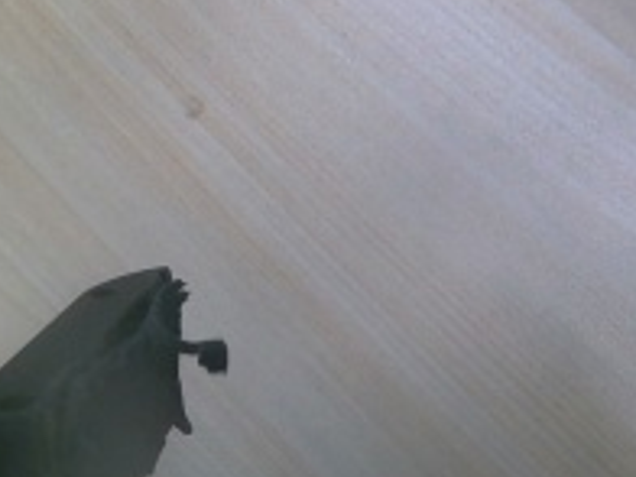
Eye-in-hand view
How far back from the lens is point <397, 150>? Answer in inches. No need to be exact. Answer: I'd estimate 7 in.
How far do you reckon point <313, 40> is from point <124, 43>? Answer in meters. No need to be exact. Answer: 0.05 m
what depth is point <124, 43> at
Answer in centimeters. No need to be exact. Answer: Close to 20 cm.
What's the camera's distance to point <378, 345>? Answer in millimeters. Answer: Approximately 169 mm.
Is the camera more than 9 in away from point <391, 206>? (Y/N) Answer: N.
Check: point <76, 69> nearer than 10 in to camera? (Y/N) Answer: Y.
